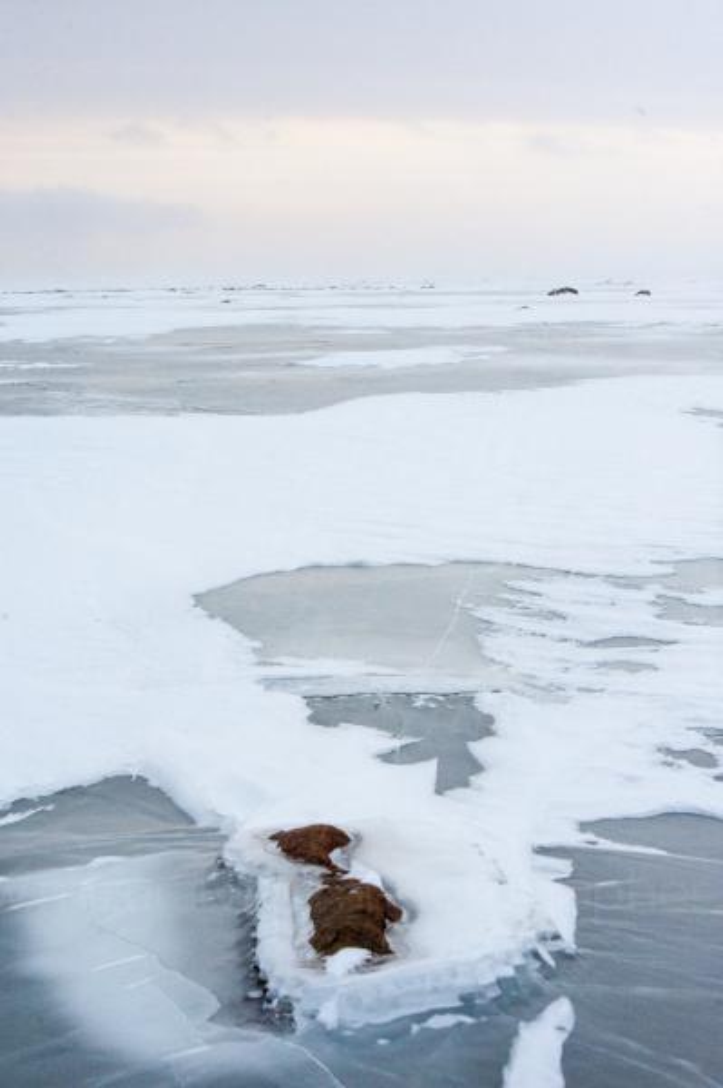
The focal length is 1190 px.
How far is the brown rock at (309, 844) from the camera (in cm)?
416.8
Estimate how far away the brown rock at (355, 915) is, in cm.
363.3
